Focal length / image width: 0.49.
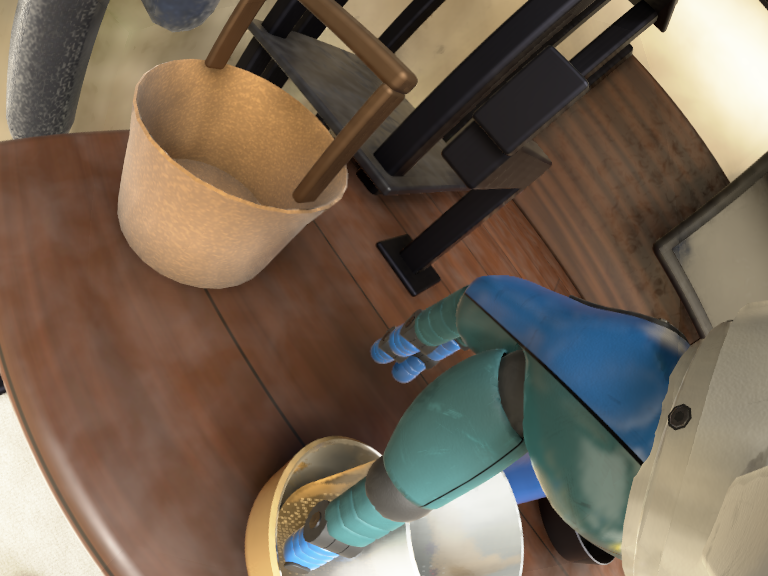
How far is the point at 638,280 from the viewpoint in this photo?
85.7cm

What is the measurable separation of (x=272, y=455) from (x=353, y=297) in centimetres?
16.1

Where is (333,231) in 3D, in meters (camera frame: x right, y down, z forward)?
(-0.049, -0.055, 0.361)

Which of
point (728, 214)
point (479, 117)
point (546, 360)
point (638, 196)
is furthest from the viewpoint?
point (638, 196)

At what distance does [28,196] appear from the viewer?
0.16 metres

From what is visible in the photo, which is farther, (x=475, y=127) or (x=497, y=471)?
(x=475, y=127)

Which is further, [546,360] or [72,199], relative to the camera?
[72,199]

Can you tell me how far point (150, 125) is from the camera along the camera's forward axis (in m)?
0.21

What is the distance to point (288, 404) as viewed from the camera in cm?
22.7

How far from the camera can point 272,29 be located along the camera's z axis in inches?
18.52

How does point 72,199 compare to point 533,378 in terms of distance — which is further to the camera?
point 72,199

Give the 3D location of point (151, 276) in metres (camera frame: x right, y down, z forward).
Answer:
(-0.147, -0.007, 0.207)

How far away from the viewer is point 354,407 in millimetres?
261

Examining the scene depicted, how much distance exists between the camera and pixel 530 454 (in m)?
0.07

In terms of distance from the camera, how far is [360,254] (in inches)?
14.56

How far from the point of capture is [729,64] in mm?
1035

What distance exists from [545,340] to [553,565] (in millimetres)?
380

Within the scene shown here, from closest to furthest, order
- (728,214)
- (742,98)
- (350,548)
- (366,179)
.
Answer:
(350,548)
(366,179)
(728,214)
(742,98)

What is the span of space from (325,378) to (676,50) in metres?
2.11

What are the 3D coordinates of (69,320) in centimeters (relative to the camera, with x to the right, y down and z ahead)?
(-17.2, 1.8, 15.5)

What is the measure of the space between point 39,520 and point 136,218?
80.8cm

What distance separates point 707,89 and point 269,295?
2.09 metres

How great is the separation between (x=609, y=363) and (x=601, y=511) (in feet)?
0.09
